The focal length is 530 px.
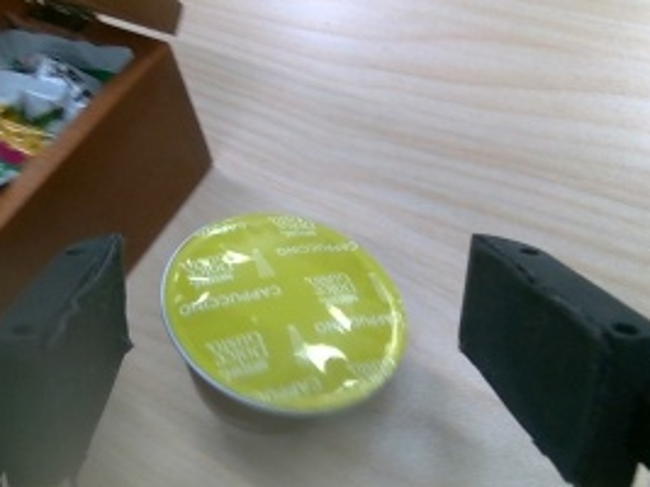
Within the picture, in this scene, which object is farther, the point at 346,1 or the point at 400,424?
the point at 346,1

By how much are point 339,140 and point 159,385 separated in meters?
0.10

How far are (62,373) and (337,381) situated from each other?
0.191 ft

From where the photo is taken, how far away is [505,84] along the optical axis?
7.30 inches

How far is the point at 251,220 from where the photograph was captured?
119mm

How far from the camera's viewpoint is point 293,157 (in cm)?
17.6

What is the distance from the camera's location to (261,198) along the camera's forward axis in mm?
169

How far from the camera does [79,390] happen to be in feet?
0.23

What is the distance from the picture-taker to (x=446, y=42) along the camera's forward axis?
7.76 inches

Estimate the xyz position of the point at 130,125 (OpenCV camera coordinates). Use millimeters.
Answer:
(-51, -31, 132)

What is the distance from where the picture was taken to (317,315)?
98 millimetres

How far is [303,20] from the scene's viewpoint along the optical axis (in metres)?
0.21

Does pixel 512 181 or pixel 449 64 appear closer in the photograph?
pixel 512 181

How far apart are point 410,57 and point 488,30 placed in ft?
0.10

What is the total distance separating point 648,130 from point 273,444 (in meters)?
0.14

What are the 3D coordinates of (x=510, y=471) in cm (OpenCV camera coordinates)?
(4.1, 5.2, 12.8)

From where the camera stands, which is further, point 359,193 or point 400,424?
point 359,193
